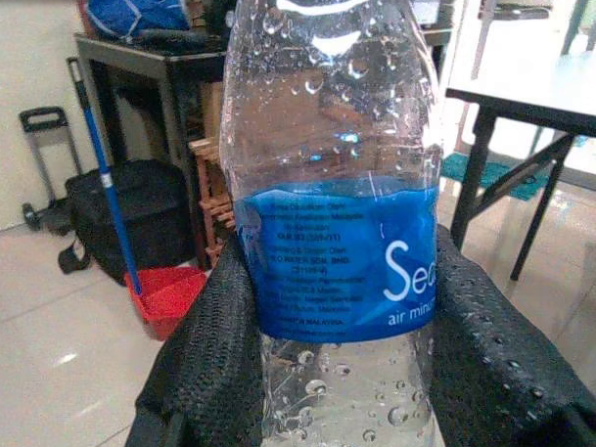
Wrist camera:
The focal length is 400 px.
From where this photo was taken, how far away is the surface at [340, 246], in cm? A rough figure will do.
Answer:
About 7cm from the camera.
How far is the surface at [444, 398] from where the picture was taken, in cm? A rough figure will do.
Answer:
Close to 7cm.
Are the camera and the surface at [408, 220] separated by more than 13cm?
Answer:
no
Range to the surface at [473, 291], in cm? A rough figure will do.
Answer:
Close to 7cm.
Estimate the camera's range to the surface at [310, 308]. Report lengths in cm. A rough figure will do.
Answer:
7cm from the camera.
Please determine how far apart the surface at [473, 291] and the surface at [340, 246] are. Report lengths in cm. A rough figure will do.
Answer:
3cm
